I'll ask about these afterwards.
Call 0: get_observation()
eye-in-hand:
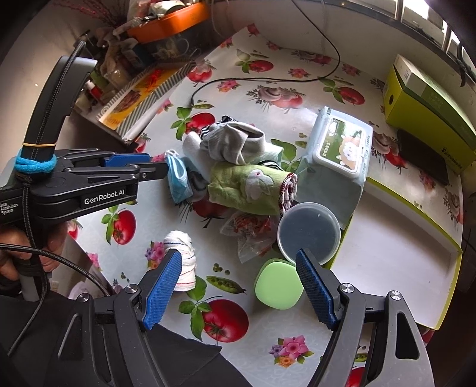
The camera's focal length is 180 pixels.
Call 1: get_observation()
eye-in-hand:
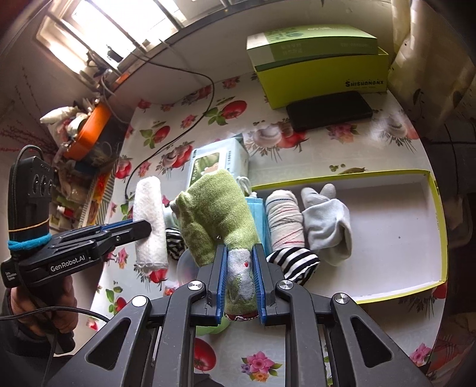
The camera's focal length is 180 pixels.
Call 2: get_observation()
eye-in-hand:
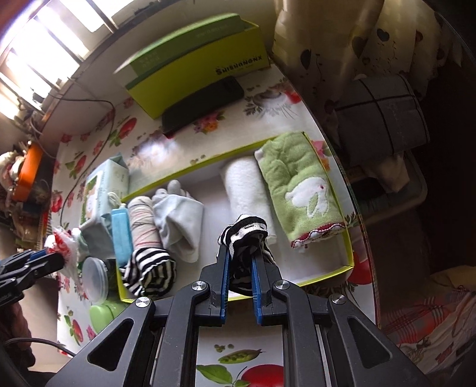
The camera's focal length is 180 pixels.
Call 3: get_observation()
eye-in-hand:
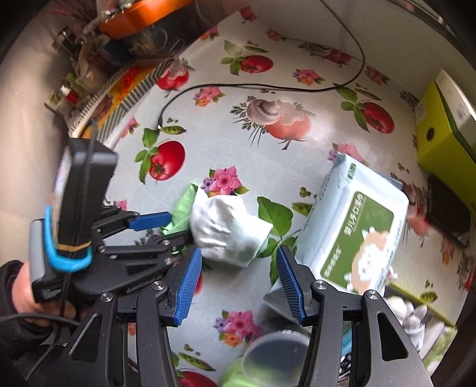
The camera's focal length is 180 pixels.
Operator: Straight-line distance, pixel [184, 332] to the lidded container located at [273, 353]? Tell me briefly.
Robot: I'd say 0.130 metres.
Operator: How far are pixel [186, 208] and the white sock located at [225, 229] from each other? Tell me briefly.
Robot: The distance is about 0.075 metres.
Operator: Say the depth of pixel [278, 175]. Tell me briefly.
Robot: 0.220 metres or so.
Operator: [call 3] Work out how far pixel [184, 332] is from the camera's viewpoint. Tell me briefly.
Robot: Maybe 0.191 metres.
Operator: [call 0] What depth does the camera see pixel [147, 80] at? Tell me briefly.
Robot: 0.491 metres, roughly.
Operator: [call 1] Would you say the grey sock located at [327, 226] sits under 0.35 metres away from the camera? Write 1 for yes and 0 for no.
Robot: 1
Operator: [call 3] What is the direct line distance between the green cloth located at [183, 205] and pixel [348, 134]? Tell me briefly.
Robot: The distance is about 0.250 metres.
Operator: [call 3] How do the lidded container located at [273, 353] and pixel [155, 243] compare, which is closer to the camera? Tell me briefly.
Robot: Pretty sure it's the lidded container located at [273, 353].
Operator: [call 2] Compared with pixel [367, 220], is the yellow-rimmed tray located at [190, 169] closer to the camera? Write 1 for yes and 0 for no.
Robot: 1
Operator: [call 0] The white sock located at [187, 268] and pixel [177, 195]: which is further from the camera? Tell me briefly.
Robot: Pixel [177, 195].
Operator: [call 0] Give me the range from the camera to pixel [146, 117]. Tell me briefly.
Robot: I'd estimate 0.415 metres.
